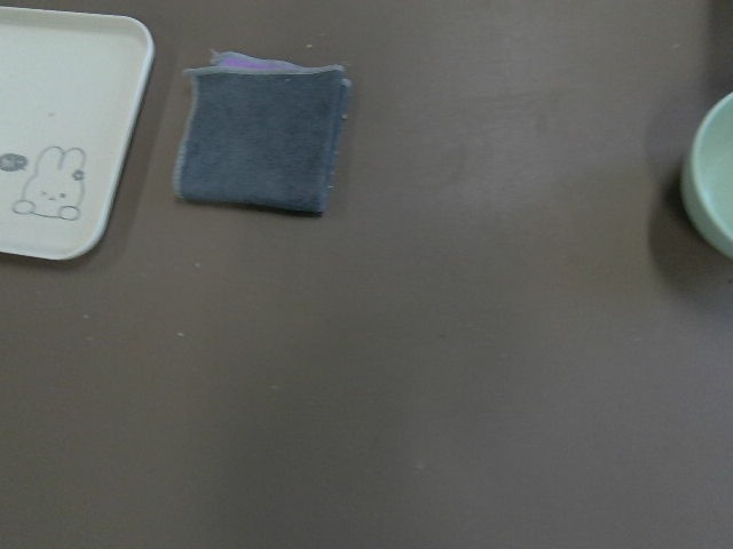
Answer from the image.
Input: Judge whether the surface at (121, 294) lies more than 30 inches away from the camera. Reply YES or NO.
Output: NO.
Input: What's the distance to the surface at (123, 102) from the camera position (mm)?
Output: 450 millimetres.
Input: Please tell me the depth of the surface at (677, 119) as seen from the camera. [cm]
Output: 41.1 centimetres.
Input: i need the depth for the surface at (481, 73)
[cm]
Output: 43.3 centimetres.
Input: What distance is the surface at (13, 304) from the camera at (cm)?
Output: 42.0 centimetres.
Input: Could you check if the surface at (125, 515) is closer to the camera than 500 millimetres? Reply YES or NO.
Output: YES.
